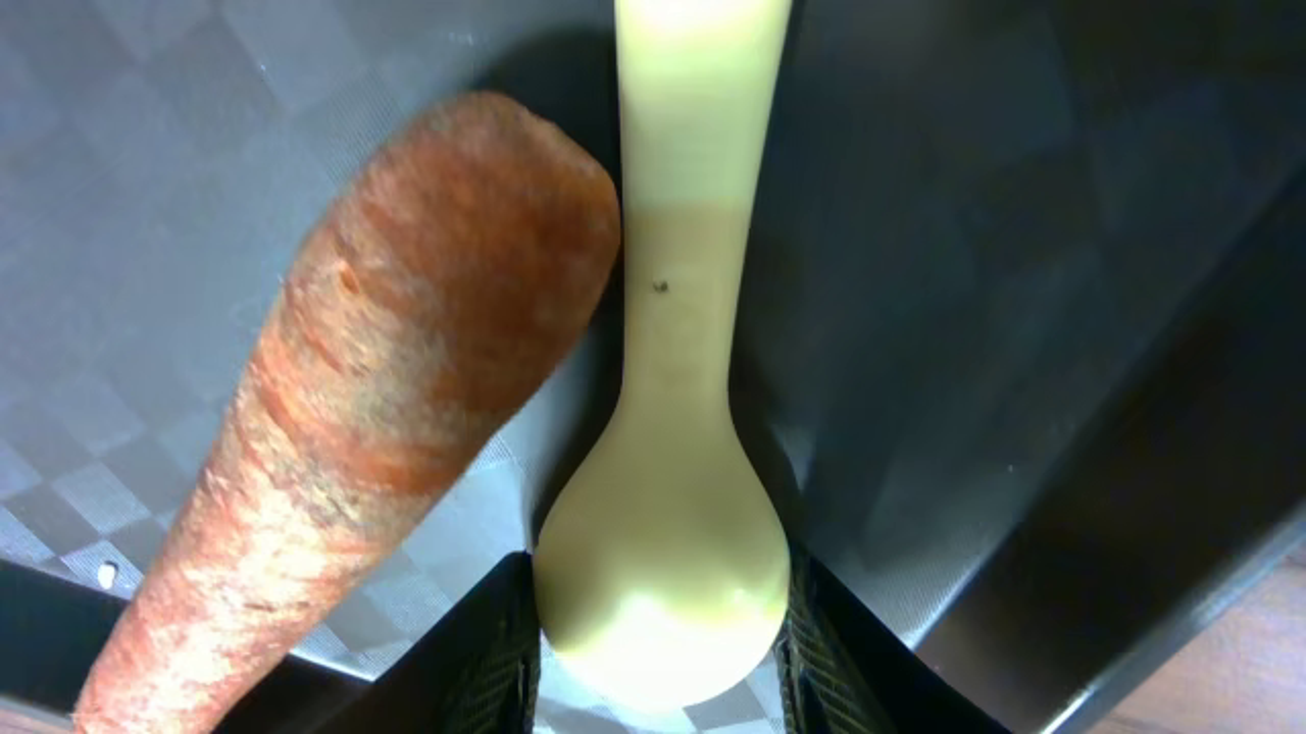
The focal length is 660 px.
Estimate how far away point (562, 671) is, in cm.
11.0
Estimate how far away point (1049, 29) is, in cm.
6.2
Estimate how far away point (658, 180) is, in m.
0.068
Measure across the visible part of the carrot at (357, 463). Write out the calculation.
True span ≈ 2.3 cm
Edge pixels: (247, 370), (421, 517)
Apparent span = √((421 - 247)² + (517 - 370)²) = 228 px
